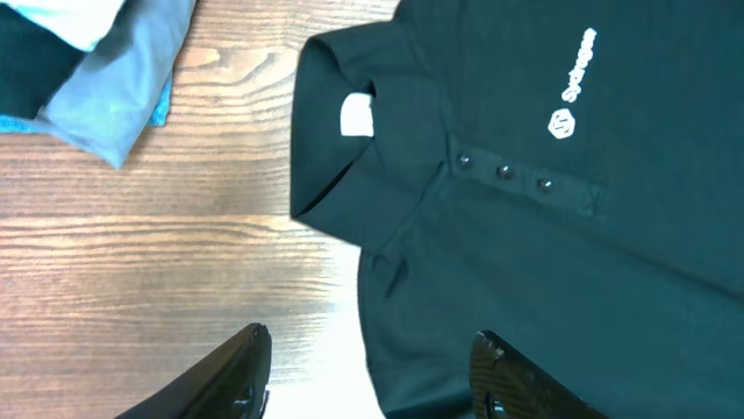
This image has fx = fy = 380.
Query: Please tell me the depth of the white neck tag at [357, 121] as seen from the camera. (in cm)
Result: 28.4 centimetres.
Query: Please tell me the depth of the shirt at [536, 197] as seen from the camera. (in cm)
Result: 29.4 centimetres.
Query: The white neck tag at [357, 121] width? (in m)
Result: 0.023 metres.
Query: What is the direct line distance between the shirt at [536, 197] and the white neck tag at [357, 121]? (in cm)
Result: 15.0 centimetres.
